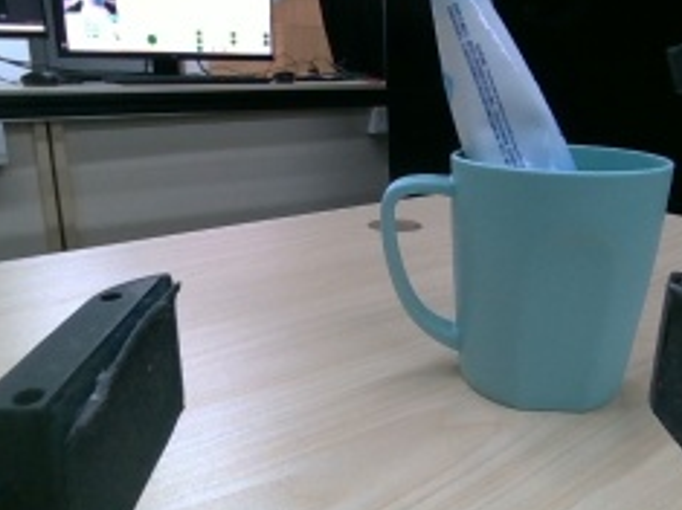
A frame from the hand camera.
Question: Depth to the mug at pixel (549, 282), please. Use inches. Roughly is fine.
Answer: 10in.

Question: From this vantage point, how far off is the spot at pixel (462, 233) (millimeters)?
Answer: 251mm.

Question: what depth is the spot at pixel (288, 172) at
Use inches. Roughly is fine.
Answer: 69in.

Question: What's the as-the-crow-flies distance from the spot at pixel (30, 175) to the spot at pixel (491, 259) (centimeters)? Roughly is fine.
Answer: 134cm.

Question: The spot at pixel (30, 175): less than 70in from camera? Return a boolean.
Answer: True

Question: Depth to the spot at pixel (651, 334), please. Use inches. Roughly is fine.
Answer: 13in.

